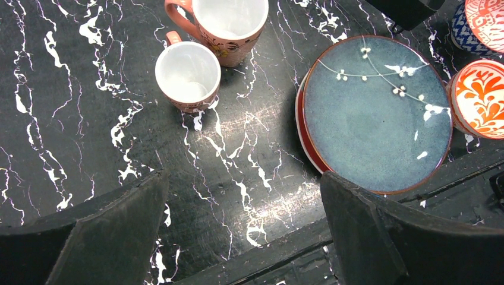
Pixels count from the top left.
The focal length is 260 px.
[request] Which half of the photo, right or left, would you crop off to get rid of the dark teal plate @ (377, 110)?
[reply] right
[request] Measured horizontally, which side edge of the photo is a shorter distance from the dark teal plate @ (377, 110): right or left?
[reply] right
